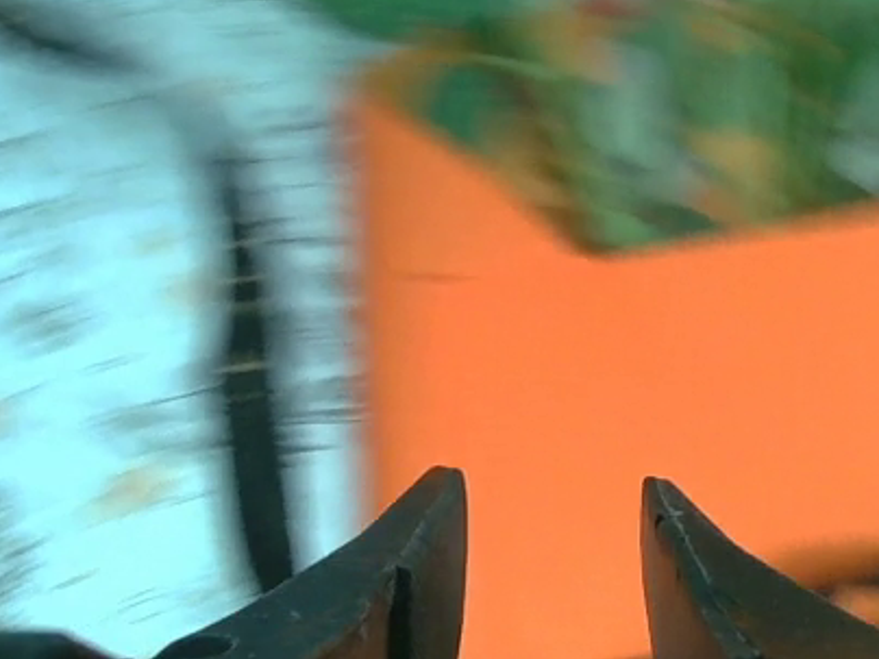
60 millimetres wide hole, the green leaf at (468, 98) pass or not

yes

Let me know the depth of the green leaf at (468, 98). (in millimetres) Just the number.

280

